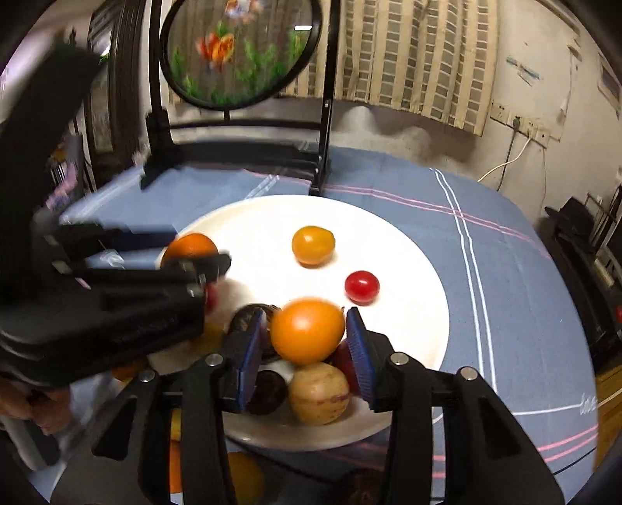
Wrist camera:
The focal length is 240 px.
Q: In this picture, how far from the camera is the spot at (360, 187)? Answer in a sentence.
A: Looking through the camera, the spot at (360, 187) is about 36.2cm away.
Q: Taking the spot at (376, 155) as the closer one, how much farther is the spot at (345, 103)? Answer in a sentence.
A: The depth offset of the spot at (345, 103) relative to the spot at (376, 155) is 33.7cm.
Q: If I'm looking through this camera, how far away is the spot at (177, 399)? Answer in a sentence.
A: The range from the camera to the spot at (177, 399) is 6.0cm.
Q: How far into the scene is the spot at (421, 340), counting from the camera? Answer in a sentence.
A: The spot at (421, 340) is at a depth of 16.1cm.
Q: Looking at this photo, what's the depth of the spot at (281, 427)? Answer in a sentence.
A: The camera sees the spot at (281, 427) at a depth of 11.5cm.
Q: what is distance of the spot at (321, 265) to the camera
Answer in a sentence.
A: Measured from the camera, the spot at (321, 265) is 23.6cm away.
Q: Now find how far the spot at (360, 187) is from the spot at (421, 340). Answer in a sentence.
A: The Euclidean distance from the spot at (421, 340) to the spot at (360, 187) measures 26.5cm.
